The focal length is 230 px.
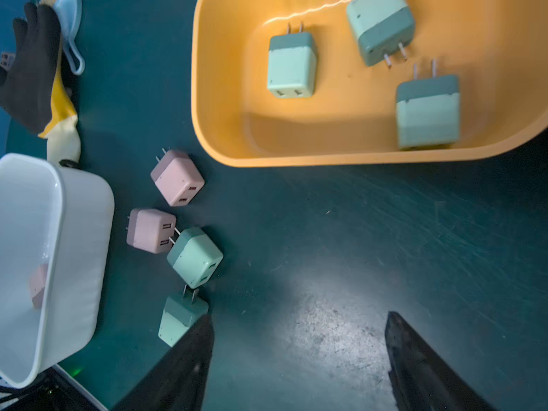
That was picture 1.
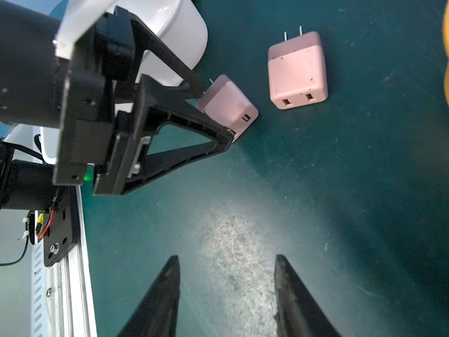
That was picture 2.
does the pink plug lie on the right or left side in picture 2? right
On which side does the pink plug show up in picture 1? left
